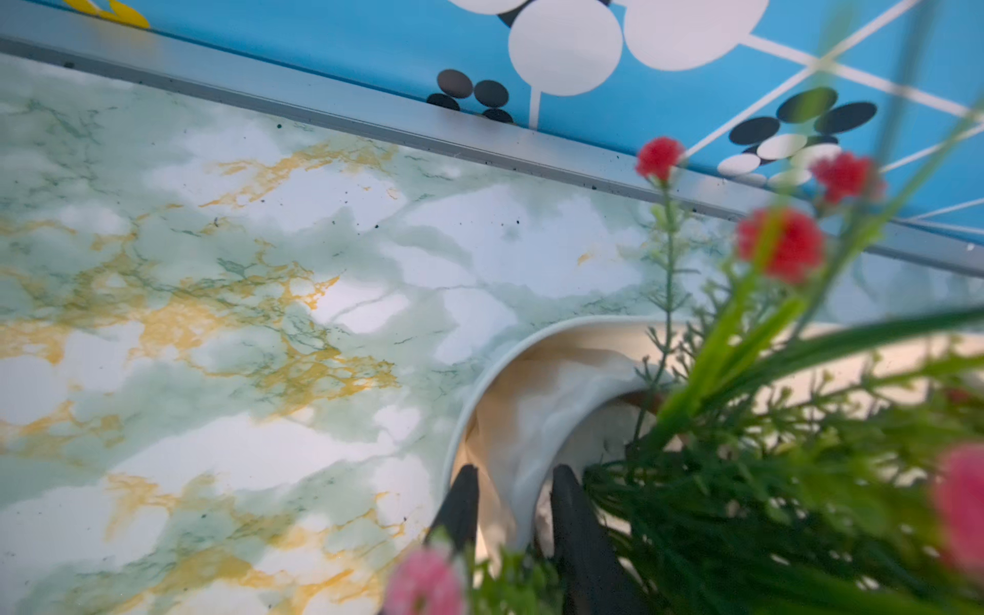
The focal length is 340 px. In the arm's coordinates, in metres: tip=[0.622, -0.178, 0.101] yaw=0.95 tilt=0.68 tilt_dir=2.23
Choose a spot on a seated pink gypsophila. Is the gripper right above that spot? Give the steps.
Seated pink gypsophila: at (425, 588)
Going straight down, the gripper lands at: (473, 429)
Gap right in the image ~ -0.022 m
Gap up in the image ~ -0.003 m
Image right, in the arm's axes = (cos(yaw), sin(yaw)) = (cos(0.95), sin(0.95)) = (0.582, 0.813)
Image up, in the arm's axes = (-sin(yaw), cos(yaw)) = (-0.813, 0.582)
Move = gap right * image right + gap up * image up = -0.022 * (0.582, 0.813) + (-0.003) * (-0.813, 0.582) = (-0.010, -0.020) m
Goal = tip + move = (0.622, -0.178) + (-0.010, -0.020) = (0.612, -0.198) m
Distance to move = sqrt((-0.010)**2 + (-0.020)**2) = 0.022 m
Lined up (within 0.02 m)? 0.022 >= 0.02, so no
